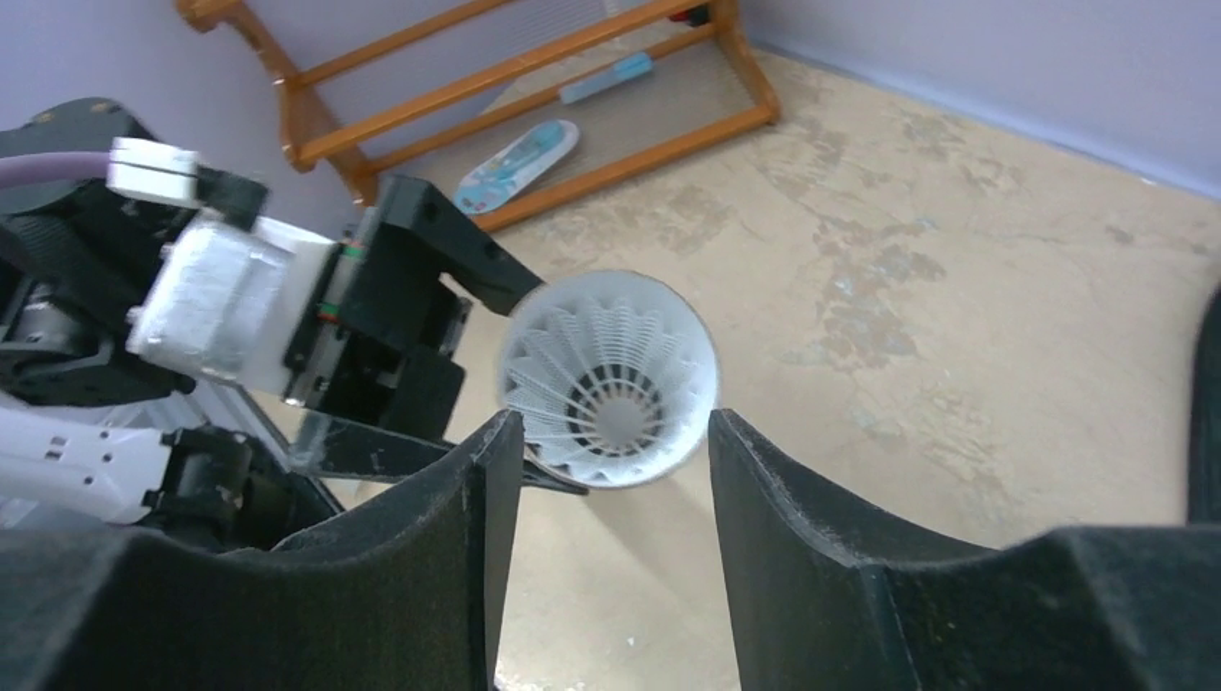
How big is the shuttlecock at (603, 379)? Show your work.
Physical size ≈ 6.4 cm
Edge pixels: (498, 379), (717, 379)
Apparent size = 717 - 498 = 219 px
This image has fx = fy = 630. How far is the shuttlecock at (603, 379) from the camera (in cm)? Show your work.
Distance from the camera = focal length · physical size / apparent size = 630 · 6.4 / 219 = 18.4 cm
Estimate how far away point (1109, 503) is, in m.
0.451
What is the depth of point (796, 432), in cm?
53.0
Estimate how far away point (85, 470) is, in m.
0.432
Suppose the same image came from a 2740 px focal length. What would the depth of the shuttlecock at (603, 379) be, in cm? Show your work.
Distance from the camera = focal length · physical size / apparent size = 2740 · 6.4 / 219 = 80.1 cm
